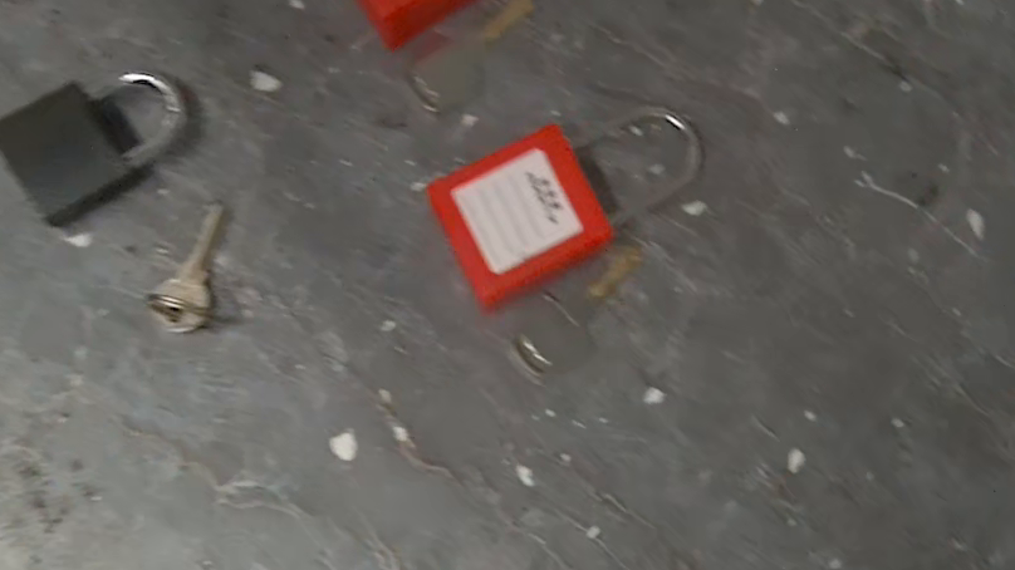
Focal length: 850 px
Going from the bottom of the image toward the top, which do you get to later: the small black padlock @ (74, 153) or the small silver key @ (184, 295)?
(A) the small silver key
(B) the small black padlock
(B) the small black padlock
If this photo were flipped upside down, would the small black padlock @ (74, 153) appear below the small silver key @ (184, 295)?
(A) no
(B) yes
(B) yes
